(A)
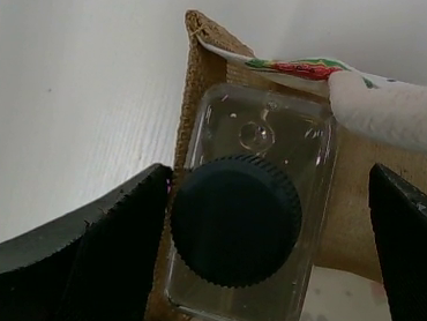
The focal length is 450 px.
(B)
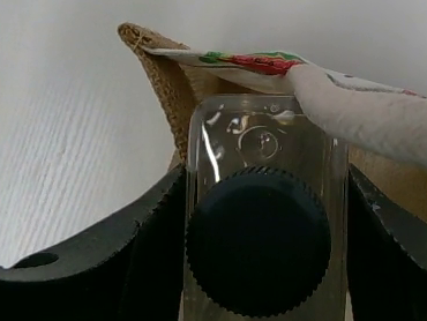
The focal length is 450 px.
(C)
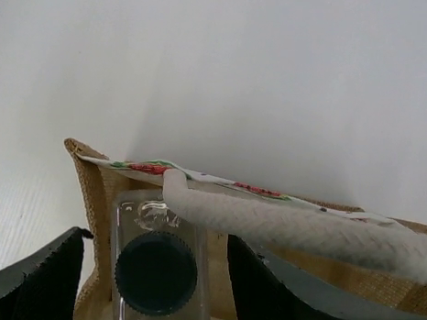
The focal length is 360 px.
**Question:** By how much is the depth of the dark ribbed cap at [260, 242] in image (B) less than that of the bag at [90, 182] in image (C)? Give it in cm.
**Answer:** 8.5 centimeters

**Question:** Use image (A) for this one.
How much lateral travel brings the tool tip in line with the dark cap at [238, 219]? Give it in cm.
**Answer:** left by 0.7 centimeters

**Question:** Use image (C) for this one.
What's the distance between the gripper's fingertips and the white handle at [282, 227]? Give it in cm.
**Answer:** approx. 5.5 centimeters

